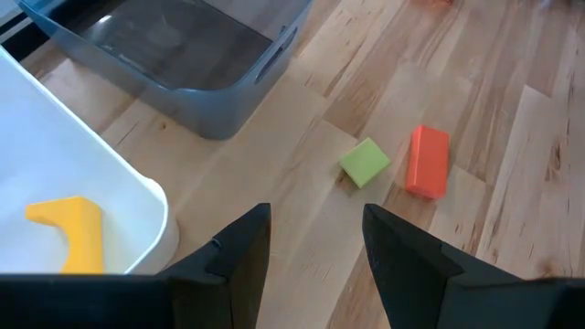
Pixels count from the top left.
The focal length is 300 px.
- From the camera's view, which side of the yellow block @ (71,214) should you push, left or right, to slide it toward the green block @ (366,160)?
= left
- Would cropping away the right half of the photo leave the red block @ (430,146) in it?
= no
- Turning the photo upside down by flipping it top to bottom, on which side would the yellow block @ (71,214) appear, right or left?
= left
- If the image were flipped top to bottom before planning, on which side, left or right, would the opaque white bin @ (59,164) appear?
= left
- Pushing the opaque white bin @ (59,164) from its left side in the image, would it travel toward the middle or the edge of the photo?
= the middle
